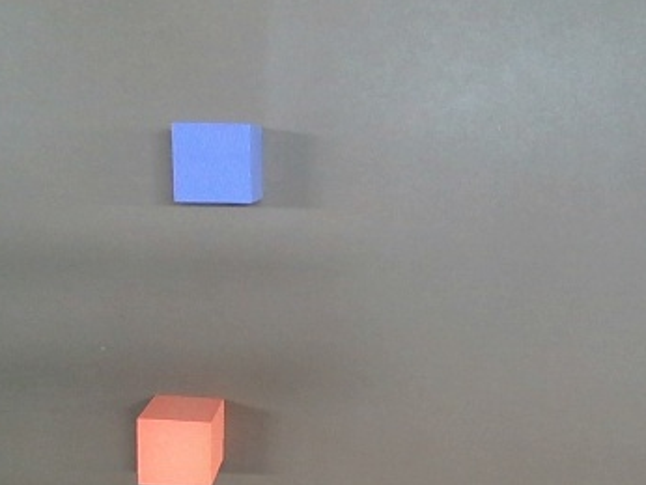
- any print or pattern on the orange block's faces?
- No, the faces in view are plain orange with no print or pattern.
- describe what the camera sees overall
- Two blocks sit apart on a plain grey-brown surface, a blue one in the upper left and an orange one cut off by the bottom edge. The right side of the view is empty. Soft shadows fall beside both blocks.
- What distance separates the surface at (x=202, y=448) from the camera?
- 23.8 inches.
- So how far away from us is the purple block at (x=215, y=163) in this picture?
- 22.4 inches.
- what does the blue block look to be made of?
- It looks like foam, though painted wood is possible too.
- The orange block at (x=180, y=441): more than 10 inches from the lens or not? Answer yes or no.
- Yes.
